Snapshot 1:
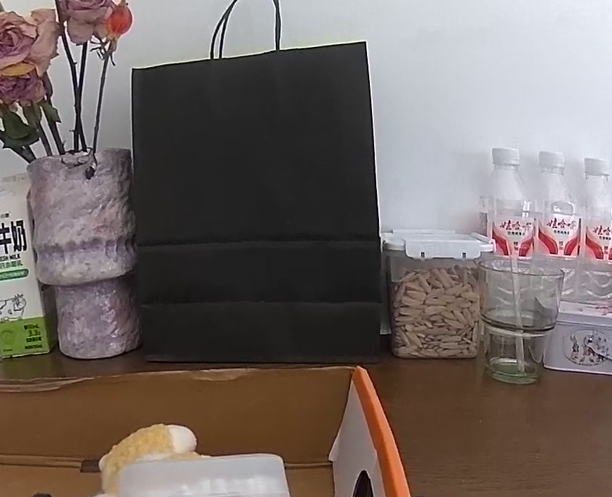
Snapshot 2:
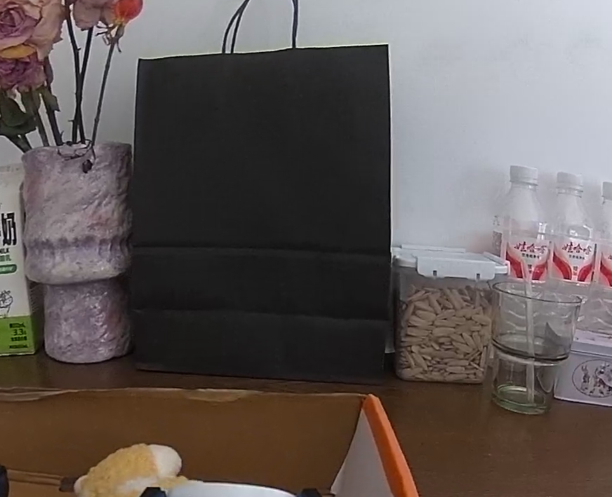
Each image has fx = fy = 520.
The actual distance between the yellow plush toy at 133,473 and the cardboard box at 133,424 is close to 0.07 m.
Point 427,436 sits 0.38 m from the camera.
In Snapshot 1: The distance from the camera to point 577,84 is 0.58 m.
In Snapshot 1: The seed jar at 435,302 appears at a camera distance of 0.52 m.
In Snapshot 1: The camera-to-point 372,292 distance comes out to 0.52 m.
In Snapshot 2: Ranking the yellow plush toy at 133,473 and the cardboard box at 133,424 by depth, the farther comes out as the cardboard box.
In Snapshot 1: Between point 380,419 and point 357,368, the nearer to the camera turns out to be point 380,419.
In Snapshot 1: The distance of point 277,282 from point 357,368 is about 0.23 m.
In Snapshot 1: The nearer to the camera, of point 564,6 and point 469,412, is point 469,412.
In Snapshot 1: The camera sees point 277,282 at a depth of 0.53 m.
